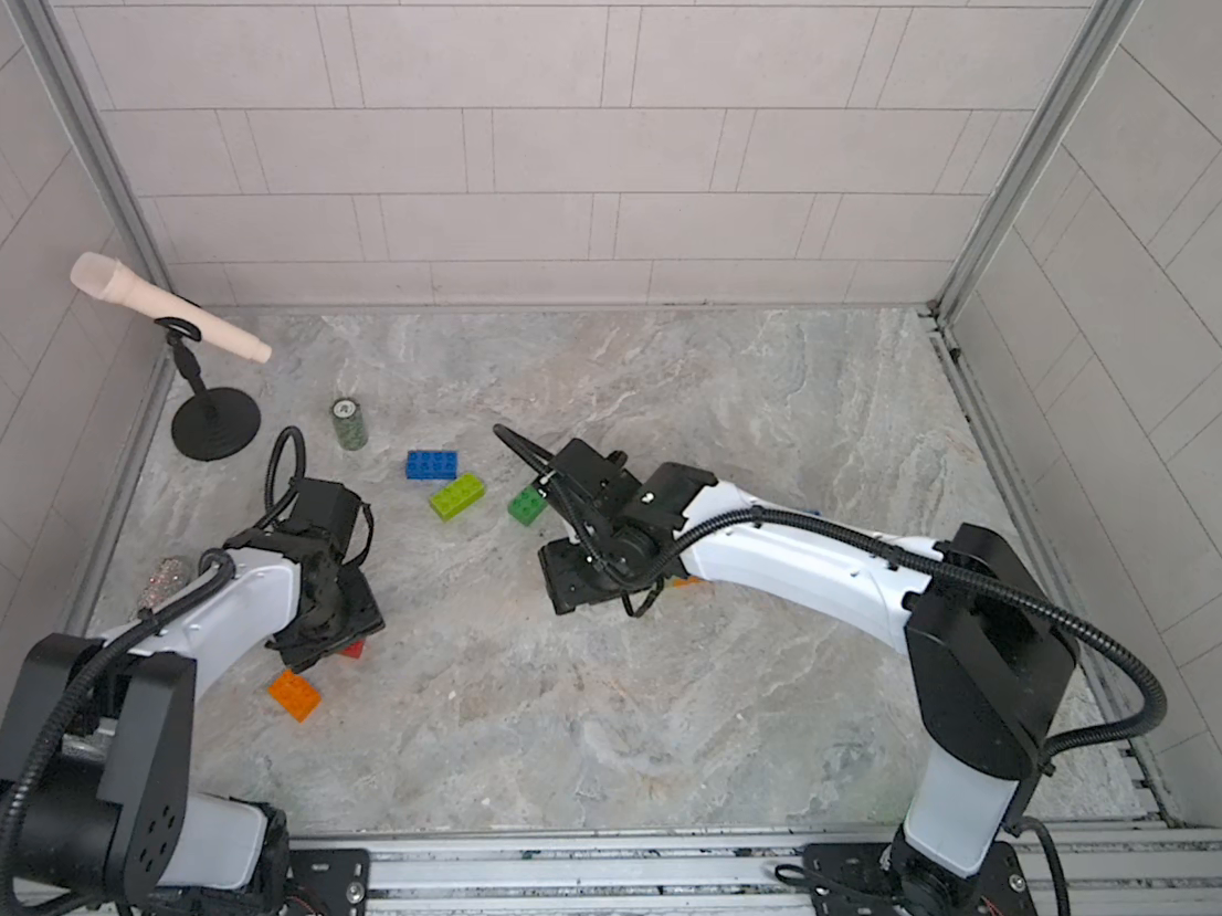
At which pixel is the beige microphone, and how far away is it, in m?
(105, 276), 0.843 m
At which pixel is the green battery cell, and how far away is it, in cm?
(347, 414), 101.1 cm
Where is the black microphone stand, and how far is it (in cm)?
(216, 424), 105.7 cm
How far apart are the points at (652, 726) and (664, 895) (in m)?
0.147
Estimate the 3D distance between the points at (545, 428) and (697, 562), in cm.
49.0
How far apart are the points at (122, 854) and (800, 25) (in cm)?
97.0
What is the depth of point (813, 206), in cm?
111.8
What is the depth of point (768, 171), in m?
1.070
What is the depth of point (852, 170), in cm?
106.7
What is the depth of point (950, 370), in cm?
116.7
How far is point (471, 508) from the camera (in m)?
0.994
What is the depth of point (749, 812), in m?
0.787
